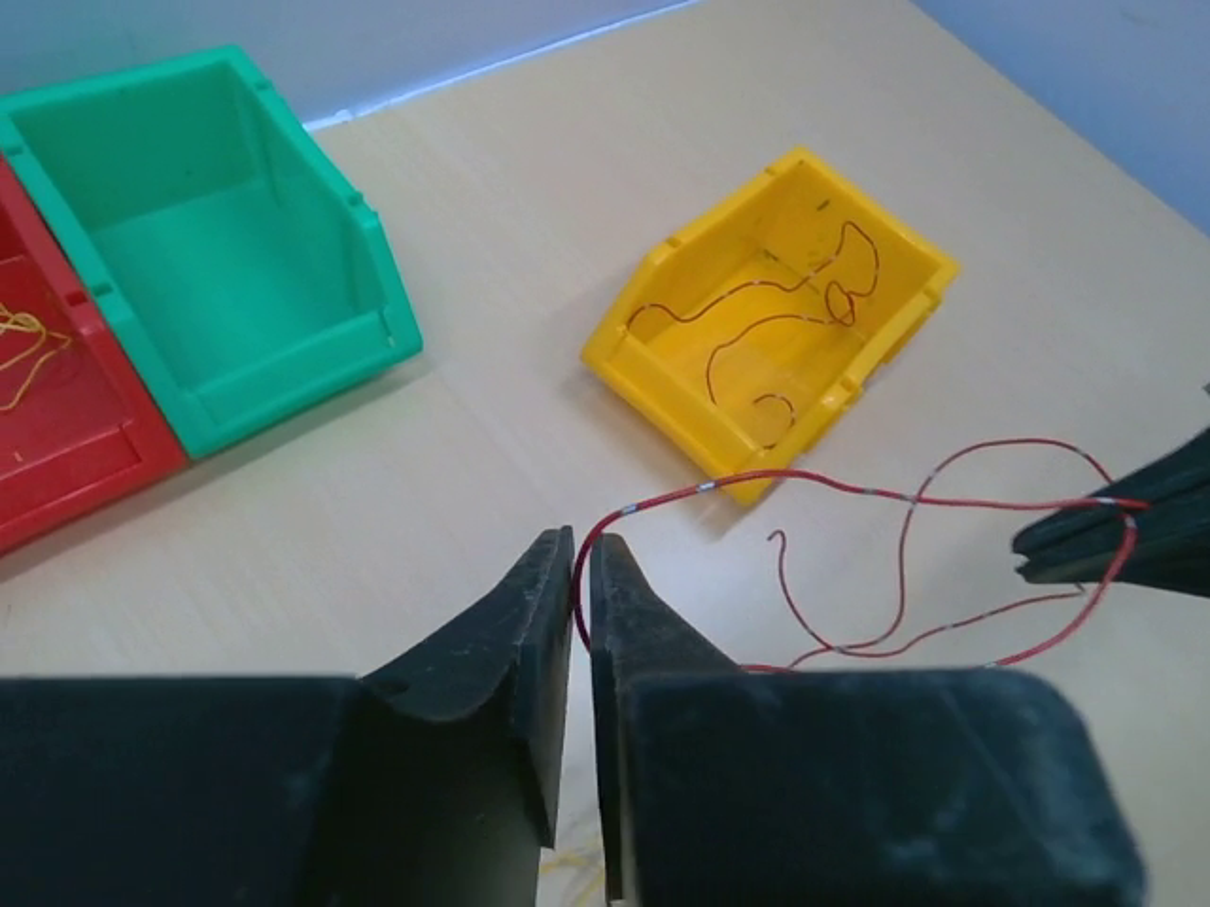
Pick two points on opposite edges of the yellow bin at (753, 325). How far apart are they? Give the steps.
Actual span ≈ 12.1 cm
Opposite edges: (677, 235), (859, 391)
Span in the image = √((859 − 677)² + (391 − 235)²) = 240 px
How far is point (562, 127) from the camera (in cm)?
51.6
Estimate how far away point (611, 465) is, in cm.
39.9
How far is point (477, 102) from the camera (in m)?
0.512
